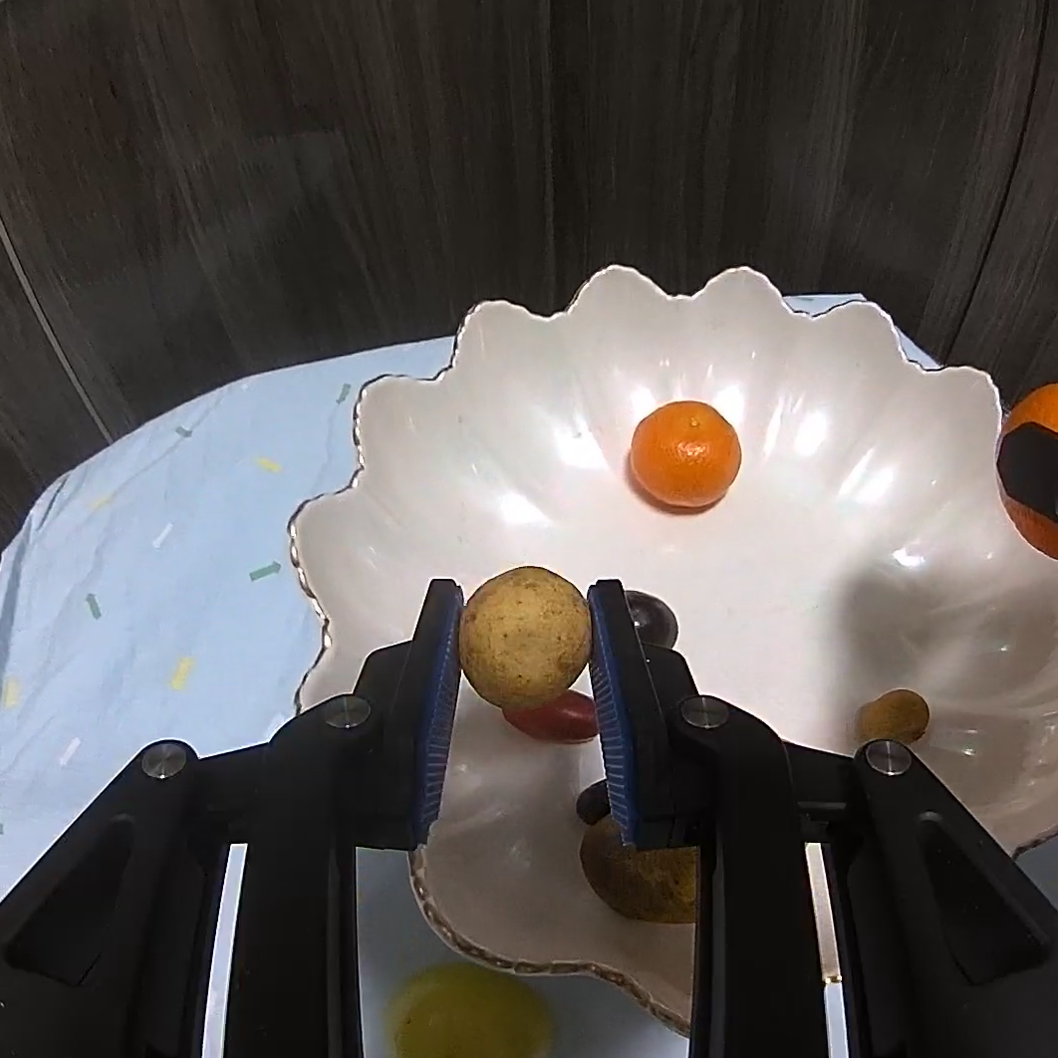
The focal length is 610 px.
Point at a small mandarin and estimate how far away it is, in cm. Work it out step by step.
Location: (686, 455)
Edge pixels: (644, 497), (723, 417)
Apparent span = sqrt((723 - 644)^2 + (497 - 417)^2) = 112 px
True span ≈ 4.5 cm
Depth = focal length * true span / apparent span = 610 * 4.5 / 112 = 24.5 cm
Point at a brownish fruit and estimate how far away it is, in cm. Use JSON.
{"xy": [642, 872], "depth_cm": 12.2}
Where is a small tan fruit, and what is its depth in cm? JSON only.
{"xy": [893, 714], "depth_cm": 16.2}
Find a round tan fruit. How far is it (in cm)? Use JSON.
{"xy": [524, 638], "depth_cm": 10.1}
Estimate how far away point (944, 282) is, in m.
0.337
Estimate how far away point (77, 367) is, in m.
0.301
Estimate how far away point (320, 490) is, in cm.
27.2
